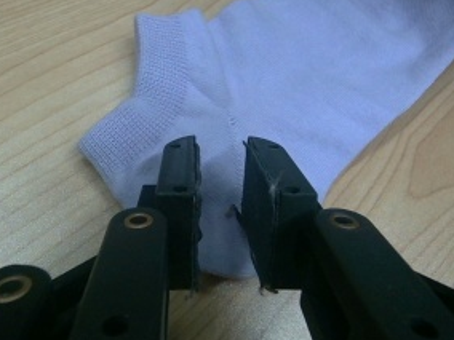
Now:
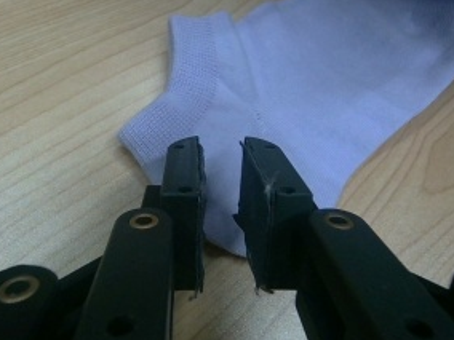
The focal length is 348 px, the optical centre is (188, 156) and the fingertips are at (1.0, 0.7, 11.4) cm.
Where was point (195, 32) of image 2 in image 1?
[164, 32]
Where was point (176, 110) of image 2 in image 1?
[142, 117]
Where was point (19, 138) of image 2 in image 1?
out of view
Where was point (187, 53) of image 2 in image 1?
[155, 55]
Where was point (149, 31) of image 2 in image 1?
[114, 31]
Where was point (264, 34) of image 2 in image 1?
[238, 33]
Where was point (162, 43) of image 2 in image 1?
[128, 45]
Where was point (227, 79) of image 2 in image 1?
[199, 81]
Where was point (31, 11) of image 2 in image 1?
out of view
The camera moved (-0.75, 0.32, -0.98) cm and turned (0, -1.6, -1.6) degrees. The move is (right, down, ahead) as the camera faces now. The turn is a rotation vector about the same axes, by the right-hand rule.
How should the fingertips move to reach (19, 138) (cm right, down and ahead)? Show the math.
Same point in image 1: out of view, so can't triangulate
Estimated depth ~ 12.1 cm
Right of the camera = (x - centre x) * depth / focal length = (19 - 188) * 12.1 / 348 = -5.9 cm
Down from the camera = (y - centre y) * depth / focal length = (138 - 156) * 12.1 / 348 = -0.6 cm
From the fingertips = (right, down, depth) - fingertips = (-5.9, -0.6, 12.1) - (1.0, 0.7, 11.4) = (-6.9, -1.3, 0.7) cm
Between the fingers? no
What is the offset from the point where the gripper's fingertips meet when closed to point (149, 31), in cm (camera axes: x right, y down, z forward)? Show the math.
Same point in image 1: (114, 31)
Lens distortion: small
Corrected for the turn = (114, 31) rotated by (0, 1.6, 1.6) degrees = (128, 30)
Shift in x = 128 - 149 = -21 px
Pixels from centre = 128 - 188 = -60 px
Depth = (focal length * move right - pixels from centre * move ahead) / shift = (348 * (-0.75) - (-60) * (-0.98)) / (-21) = (-261 - 58.8) / (-21) = -319.8 / (-21) = 15.2 cm
Right of the camera = (x - centre x) * depth / focal length = (149 - 188) * 15.2 / 348 = -1.7 cm
Down from the camera = (y - centre y) * depth / focal length = (31 - 156) * 15.2 / 348 = -5.5 cm
From the fingertips = (right, down, depth) - fingertips = (-1.7, -5.5, 15.2) - (1.0, 0.7, 11.4) = (-2.7, -6.2, 3.8) cm
Between the fingers? no
